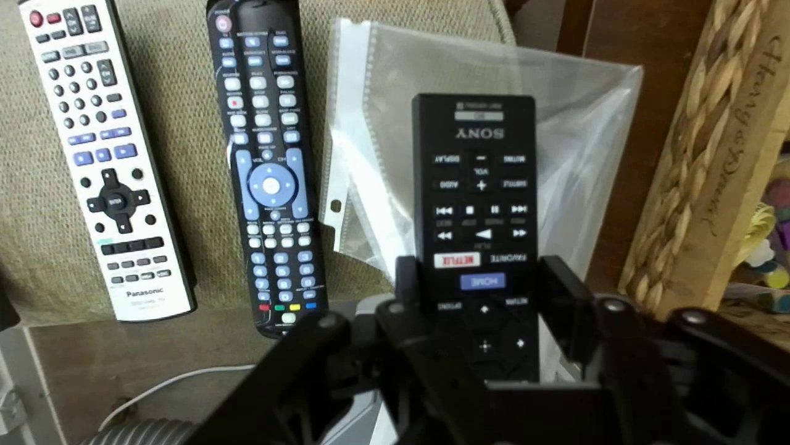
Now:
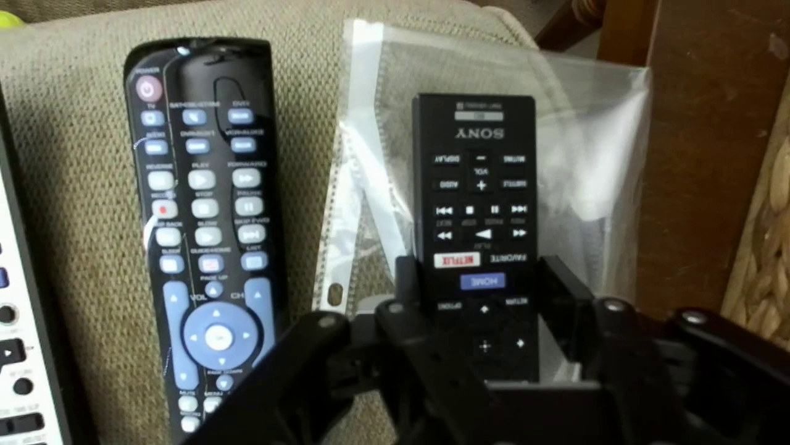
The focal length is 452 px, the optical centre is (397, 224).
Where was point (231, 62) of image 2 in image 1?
[271, 5]
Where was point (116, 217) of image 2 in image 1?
[197, 114]
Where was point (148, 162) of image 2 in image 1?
[224, 72]
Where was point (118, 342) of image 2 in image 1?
[202, 198]
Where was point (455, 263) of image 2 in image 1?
moved
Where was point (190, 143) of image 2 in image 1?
[250, 59]
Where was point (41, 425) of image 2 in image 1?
[162, 244]
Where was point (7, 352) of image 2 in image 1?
[140, 197]
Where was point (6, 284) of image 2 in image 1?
[136, 154]
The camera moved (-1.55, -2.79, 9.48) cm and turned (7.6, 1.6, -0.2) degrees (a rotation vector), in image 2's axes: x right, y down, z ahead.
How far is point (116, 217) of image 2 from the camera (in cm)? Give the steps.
In image 1: (197, 114)
Lens distortion: small
Corrected for the turn = (197, 114) rotated by (-7.6, -1.6, 0.2) degrees = (187, 174)
Disparity in x = 187 − 116 = 71 px
Pixels from centre = 187 − 397 = -210 px
Depth = (focal length × move right − pixels from centre × move ahead) ÷ disparity = (452 × (-1.55) − (-210) × 9.48) ÷ 71 = (-700.6 − (-1990.8)) ÷ 71 = 1290.2 ÷ 71 = 18.2 cm
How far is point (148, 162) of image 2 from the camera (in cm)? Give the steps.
In image 1: (224, 72)
Lens distortion: small
Corrected for the turn = (224, 72) rotated by (-7.6, -1.6, 0.2) degrees = (216, 134)
Disparity in x = 216 − 148 = 68 px
Pixels from centre = 216 − 397 = -181 px
Depth = (focal length × move right − pixels from centre × move ahead) ÷ disparity = (452 × (-1.55) − (-181) × 9.48) ÷ 68 = (-700.6 − (-1715.88)) ÷ 68 = 1015.28 ÷ 68 = 14.9 cm
